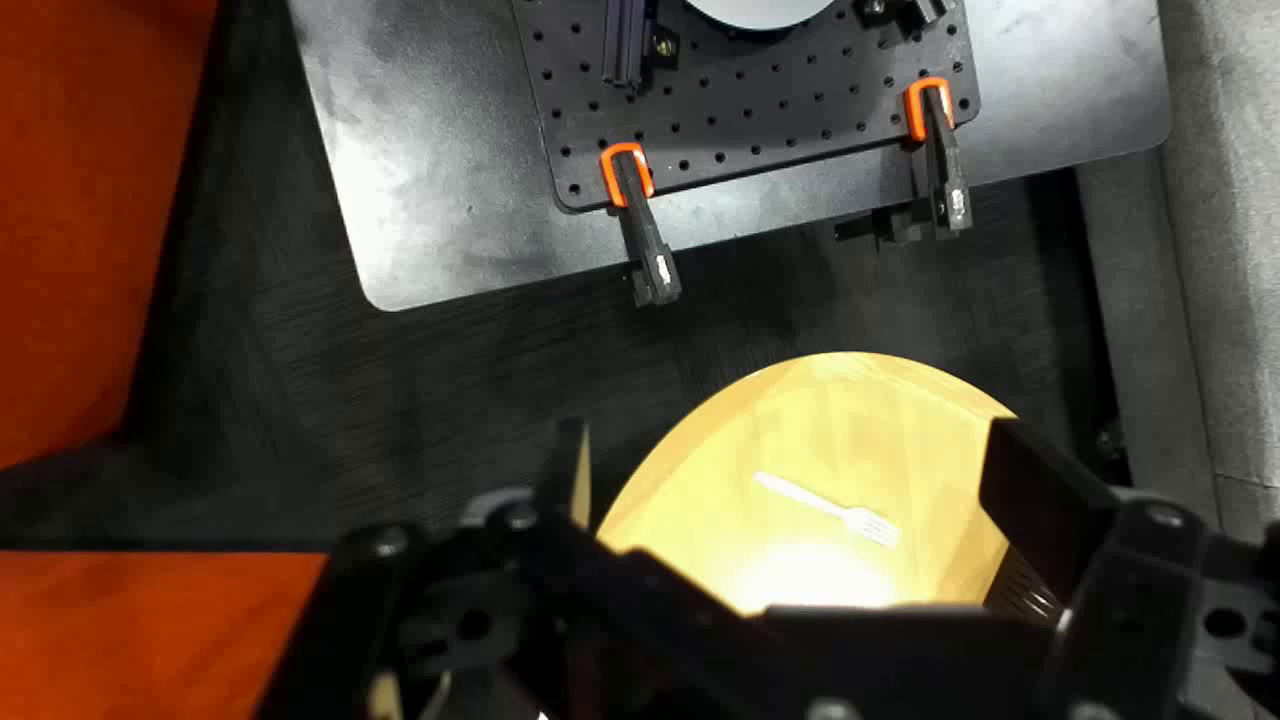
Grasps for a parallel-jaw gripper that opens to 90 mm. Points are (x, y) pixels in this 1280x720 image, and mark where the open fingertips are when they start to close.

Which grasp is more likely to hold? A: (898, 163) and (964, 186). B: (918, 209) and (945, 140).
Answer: A

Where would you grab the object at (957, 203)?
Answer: [[891, 179], [967, 167]]

